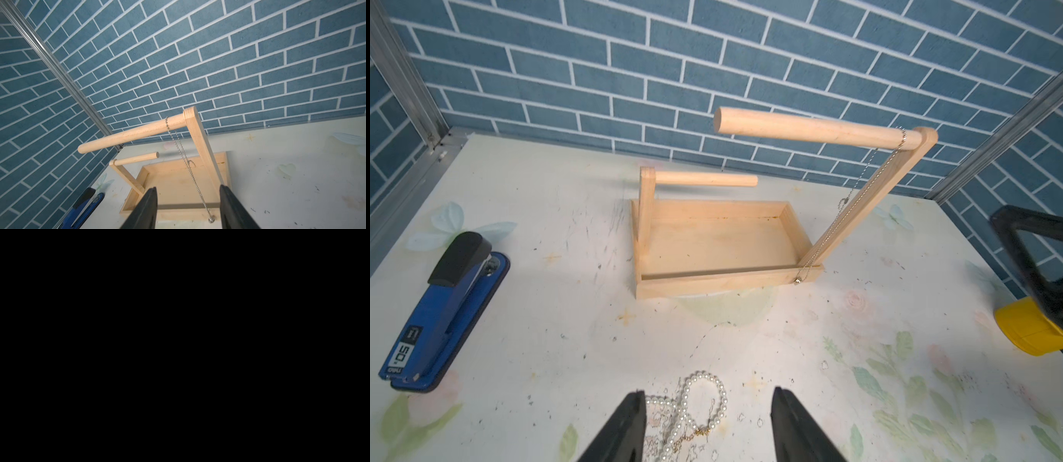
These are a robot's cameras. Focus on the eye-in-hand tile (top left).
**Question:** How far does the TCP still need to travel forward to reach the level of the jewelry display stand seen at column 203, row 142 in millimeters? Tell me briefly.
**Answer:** 91 mm from the fingertips.

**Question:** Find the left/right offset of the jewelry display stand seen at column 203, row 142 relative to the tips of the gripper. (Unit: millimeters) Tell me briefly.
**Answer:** Best guess: 26 mm right.

